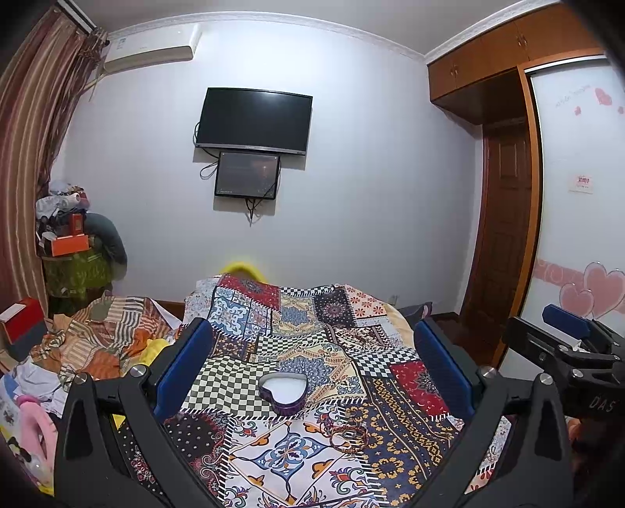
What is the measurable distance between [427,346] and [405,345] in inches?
27.91

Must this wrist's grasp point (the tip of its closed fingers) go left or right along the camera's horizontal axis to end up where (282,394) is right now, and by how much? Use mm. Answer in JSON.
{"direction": "left", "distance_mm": 58}

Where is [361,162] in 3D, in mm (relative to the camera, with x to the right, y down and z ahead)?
(343, -642, 1624)

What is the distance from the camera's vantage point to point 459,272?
2.055m

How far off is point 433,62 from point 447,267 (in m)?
1.956

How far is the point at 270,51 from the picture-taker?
51.12 inches

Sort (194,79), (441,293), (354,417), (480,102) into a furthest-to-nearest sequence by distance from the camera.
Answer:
1. (441,293)
2. (480,102)
3. (194,79)
4. (354,417)

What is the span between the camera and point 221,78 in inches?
50.24

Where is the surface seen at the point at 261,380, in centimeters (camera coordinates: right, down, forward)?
(-10.3, 25.5, 41.8)

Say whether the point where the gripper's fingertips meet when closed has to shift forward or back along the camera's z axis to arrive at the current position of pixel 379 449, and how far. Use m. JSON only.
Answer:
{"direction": "forward", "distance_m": 0.107}

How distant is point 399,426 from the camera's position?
287 millimetres

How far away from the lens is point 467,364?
0.073m

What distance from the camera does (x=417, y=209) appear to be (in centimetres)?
180.2

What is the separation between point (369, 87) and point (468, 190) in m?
1.323

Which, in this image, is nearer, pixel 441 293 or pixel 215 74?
pixel 215 74

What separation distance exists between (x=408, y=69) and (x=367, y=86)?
524 millimetres

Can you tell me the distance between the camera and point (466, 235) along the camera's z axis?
6.521ft

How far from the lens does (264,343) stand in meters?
0.653

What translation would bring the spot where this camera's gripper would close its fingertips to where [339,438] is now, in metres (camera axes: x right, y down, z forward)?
(0.039, 0.245, 0.148)

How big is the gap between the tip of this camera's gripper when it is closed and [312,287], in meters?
1.610

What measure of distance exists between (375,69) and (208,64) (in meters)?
1.303

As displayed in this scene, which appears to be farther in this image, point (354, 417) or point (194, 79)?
point (194, 79)

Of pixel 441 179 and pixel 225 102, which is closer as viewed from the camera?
pixel 225 102

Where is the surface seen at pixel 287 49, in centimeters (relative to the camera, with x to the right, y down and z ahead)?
(-19.4, -151.4, 132.0)

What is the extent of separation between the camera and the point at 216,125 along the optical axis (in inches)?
50.85

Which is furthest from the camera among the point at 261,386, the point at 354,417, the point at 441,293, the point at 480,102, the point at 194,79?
the point at 441,293

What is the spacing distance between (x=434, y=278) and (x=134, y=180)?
8.395ft
